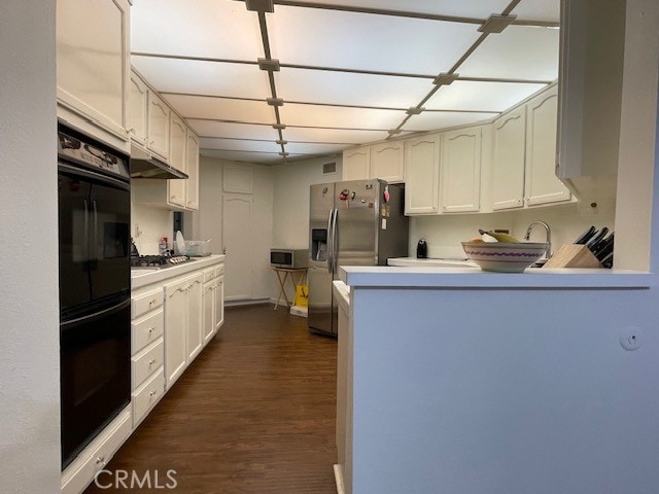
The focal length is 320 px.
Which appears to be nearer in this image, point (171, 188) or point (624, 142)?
point (624, 142)

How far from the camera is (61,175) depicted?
109 cm

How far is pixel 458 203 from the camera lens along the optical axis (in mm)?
3301

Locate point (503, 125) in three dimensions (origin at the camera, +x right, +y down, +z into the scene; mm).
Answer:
(1573, -1106, 2904)

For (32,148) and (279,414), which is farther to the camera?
(279,414)

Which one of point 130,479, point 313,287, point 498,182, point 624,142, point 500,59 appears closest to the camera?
point 624,142

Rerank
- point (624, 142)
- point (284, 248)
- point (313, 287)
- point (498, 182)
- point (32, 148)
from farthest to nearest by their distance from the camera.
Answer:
point (284, 248) > point (313, 287) > point (498, 182) > point (624, 142) > point (32, 148)

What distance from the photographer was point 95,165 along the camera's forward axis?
130 centimetres

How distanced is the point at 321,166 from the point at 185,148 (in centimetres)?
208

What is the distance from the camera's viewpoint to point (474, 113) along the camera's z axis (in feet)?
9.65

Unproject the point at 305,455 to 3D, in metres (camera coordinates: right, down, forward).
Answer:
(-0.13, 1.09, 1.67)

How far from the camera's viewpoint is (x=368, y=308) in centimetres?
78

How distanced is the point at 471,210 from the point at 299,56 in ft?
7.11

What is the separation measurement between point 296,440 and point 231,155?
3.95 m

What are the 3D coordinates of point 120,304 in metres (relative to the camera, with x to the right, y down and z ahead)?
(-0.96, 0.26, 1.48)

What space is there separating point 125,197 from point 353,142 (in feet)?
9.50

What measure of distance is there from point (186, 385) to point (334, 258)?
1.90 meters

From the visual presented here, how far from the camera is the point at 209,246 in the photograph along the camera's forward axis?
189 inches

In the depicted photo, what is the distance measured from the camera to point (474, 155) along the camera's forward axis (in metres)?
3.21

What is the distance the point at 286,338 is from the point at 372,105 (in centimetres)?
254

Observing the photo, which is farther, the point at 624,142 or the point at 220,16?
the point at 220,16

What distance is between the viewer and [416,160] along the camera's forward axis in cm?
361

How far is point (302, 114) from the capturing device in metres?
3.02
